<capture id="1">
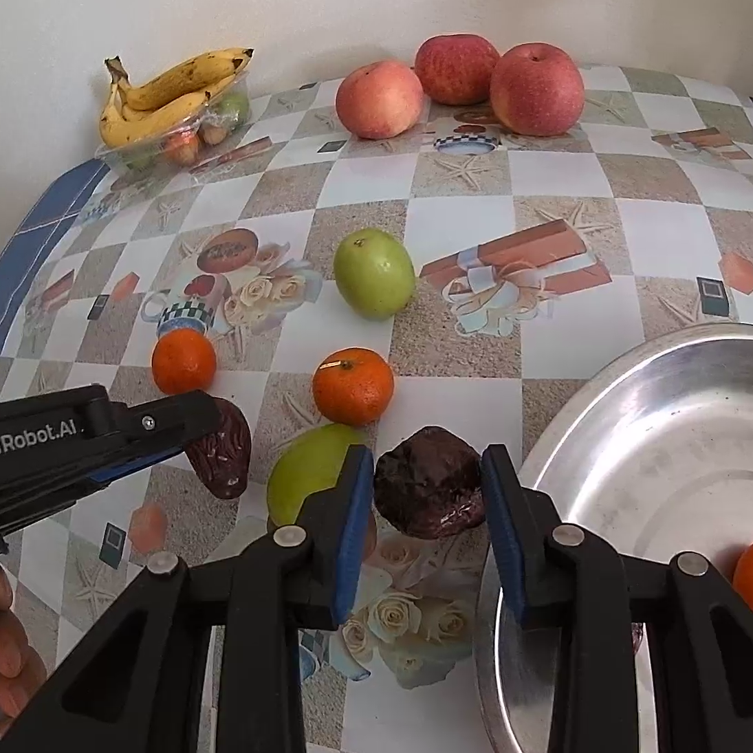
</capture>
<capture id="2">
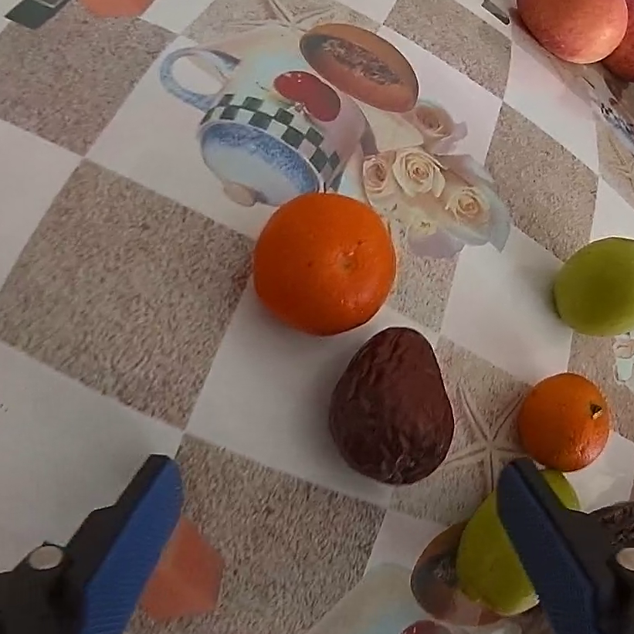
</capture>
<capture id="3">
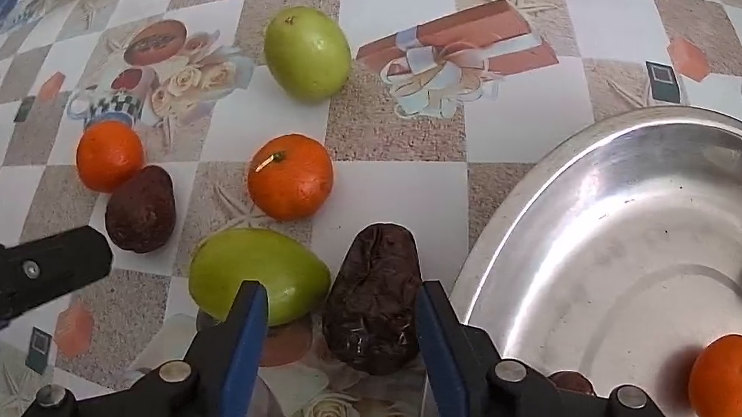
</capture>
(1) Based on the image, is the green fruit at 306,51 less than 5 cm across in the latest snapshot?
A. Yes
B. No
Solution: A.
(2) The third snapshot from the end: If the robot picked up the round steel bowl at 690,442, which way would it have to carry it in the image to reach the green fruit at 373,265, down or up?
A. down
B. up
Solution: B.
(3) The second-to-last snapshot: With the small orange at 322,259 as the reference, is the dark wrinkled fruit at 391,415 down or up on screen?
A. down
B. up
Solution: A.
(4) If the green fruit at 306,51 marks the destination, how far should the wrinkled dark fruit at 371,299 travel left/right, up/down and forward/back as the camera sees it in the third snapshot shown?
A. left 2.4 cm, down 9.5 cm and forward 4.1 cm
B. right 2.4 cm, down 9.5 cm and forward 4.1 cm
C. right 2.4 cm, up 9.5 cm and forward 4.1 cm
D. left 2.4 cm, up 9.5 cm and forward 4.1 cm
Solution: D.
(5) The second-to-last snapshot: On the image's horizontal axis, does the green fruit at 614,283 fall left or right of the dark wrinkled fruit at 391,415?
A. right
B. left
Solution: A.
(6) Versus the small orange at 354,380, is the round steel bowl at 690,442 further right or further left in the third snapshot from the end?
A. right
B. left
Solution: A.
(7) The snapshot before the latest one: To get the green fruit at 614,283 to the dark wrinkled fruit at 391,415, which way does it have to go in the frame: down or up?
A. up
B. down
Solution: B.
